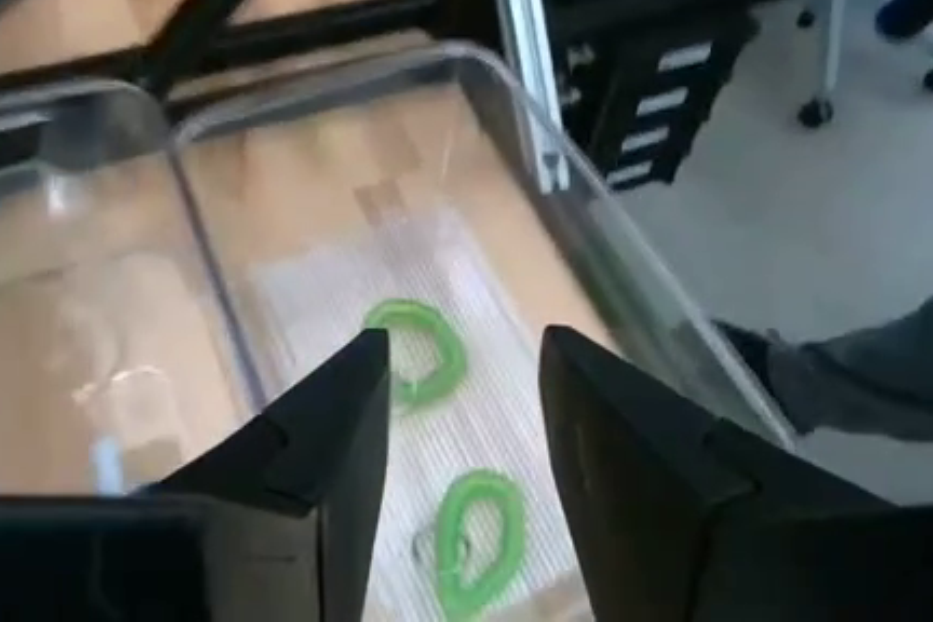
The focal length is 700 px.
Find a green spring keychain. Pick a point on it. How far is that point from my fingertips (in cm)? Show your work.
Where the fingertips would meet: pixel (470, 362), depth ~ 11.0 cm
Green spring keychain: pixel (482, 484), depth ~ 31.3 cm
Ahead = object depth - fingertip depth = 31.3 - 11.0 = 20.3 cm
Right of the fingertips ~ 2.4 cm
Down from the fingertips ~ 9.0 cm
Total distance = sqrt(ahead**2 + right**2 + down**2) = sqrt(20.3**2 + 2.4**2 + 9.0**2) = 22.3 cm
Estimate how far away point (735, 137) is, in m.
1.508
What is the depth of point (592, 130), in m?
0.543
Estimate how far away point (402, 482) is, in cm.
31.4
